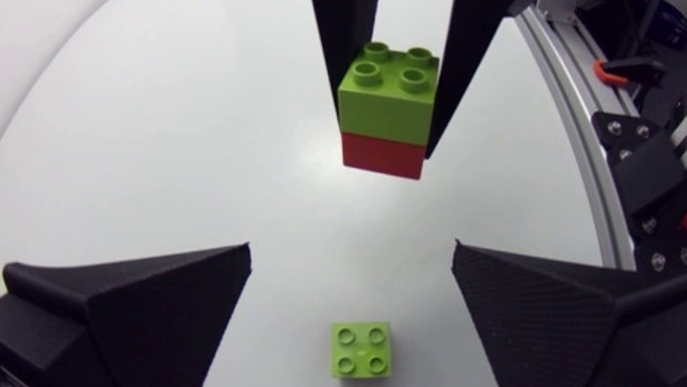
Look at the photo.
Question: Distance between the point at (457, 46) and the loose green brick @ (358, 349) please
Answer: ~0.15 metres

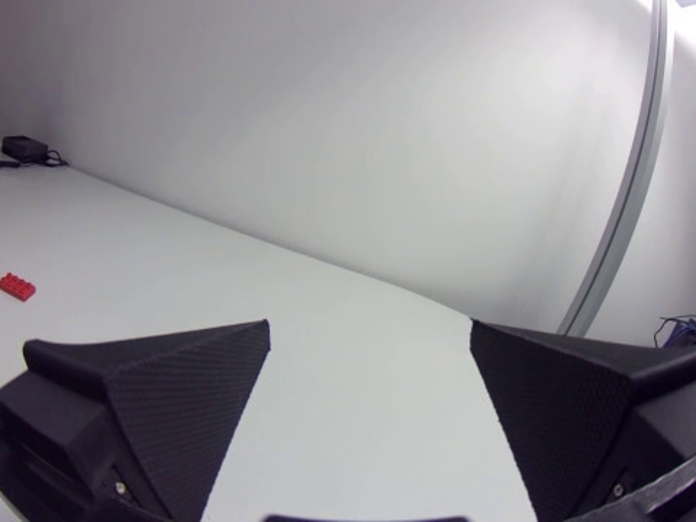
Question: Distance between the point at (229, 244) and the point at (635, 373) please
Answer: ~0.74 metres

